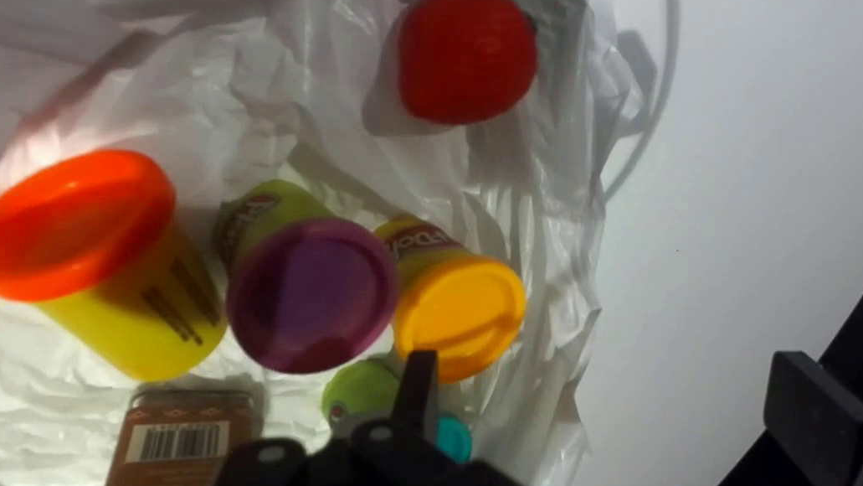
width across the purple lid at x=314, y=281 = 4.9 cm
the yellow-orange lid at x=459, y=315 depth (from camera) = 21.0 cm
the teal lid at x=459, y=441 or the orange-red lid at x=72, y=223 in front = the orange-red lid
